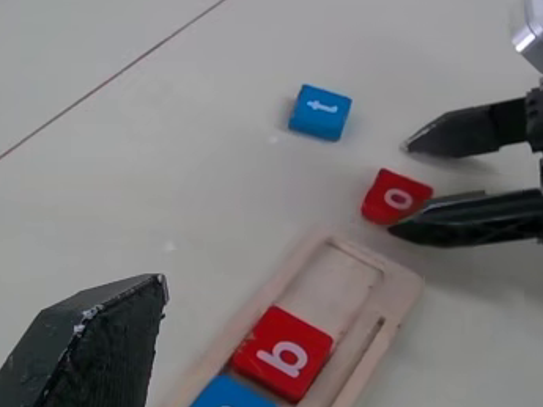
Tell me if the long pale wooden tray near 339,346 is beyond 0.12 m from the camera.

Yes

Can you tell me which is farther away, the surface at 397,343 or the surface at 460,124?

surface at 460,124

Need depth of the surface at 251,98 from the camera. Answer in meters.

0.352

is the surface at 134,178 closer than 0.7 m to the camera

Yes

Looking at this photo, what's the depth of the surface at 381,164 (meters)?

0.331

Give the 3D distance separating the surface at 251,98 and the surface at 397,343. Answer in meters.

0.165

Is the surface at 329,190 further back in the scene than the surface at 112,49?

No

